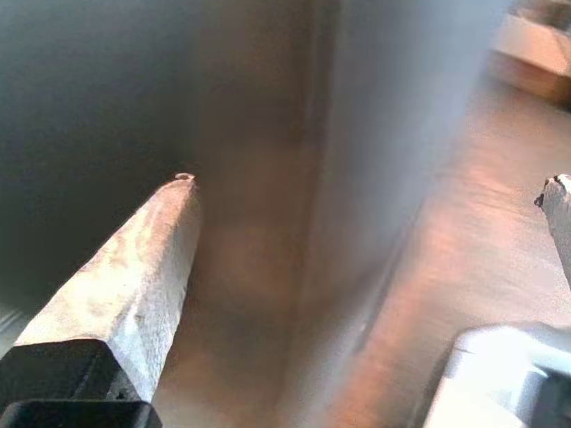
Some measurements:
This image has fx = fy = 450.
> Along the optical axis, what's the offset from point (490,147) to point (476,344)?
-78.3 cm
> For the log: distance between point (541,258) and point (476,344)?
60.1 cm
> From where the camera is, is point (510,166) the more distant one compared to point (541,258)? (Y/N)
Y
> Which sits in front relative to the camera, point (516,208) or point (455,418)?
point (455,418)
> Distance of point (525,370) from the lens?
56.0 cm
